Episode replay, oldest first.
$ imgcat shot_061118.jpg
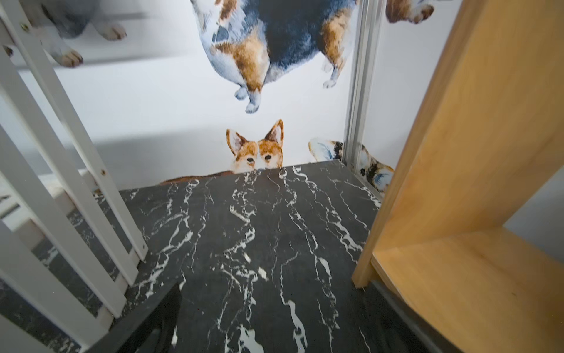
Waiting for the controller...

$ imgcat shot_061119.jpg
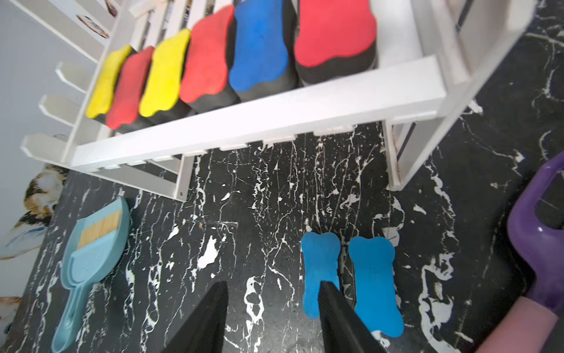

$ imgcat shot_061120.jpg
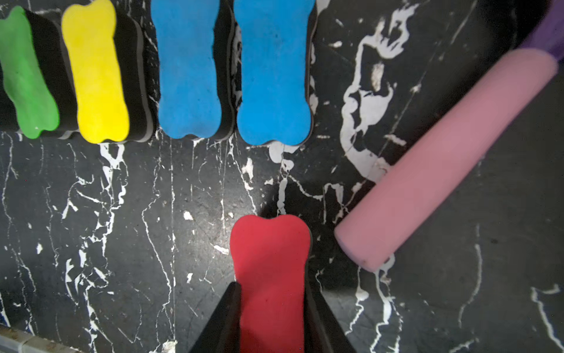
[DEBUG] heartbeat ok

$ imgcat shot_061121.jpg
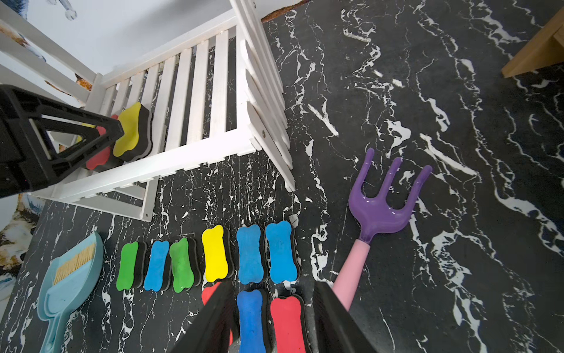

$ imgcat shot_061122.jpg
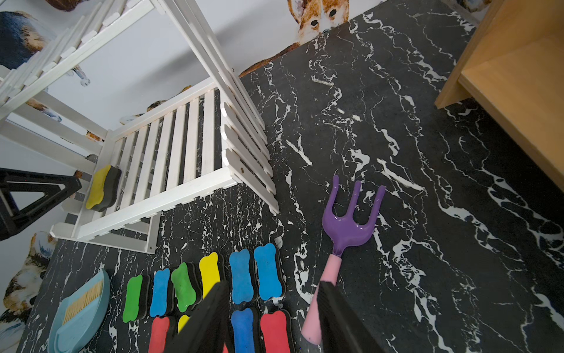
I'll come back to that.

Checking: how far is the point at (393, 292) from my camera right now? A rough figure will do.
0.25 metres
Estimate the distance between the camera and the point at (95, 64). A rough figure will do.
0.52 metres
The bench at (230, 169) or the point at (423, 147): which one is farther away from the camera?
the point at (423, 147)
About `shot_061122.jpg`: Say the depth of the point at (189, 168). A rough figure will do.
0.28 metres
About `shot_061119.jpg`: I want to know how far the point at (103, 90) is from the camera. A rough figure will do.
0.18 metres
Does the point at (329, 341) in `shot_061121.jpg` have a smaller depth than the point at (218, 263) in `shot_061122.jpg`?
yep
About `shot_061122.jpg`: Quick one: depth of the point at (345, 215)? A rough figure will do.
0.30 metres
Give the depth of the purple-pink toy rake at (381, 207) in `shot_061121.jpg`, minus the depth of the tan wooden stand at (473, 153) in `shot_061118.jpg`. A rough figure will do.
0.11 metres
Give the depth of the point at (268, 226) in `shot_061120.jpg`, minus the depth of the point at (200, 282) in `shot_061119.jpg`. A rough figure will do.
-0.16 metres
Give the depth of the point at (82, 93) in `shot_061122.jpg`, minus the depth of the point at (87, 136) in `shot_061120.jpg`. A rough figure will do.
0.46 metres
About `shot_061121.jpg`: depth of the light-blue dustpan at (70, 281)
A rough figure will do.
0.38 metres
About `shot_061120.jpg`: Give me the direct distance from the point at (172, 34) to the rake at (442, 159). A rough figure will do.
0.14 metres
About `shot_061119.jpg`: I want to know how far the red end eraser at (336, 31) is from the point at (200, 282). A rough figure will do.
0.28 metres
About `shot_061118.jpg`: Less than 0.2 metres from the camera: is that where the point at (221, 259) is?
nope
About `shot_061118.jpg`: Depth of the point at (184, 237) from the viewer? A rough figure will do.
0.33 metres
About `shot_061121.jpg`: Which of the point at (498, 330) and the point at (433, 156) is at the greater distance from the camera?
the point at (433, 156)
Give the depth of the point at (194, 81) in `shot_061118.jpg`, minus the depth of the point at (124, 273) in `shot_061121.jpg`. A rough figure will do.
0.09 metres
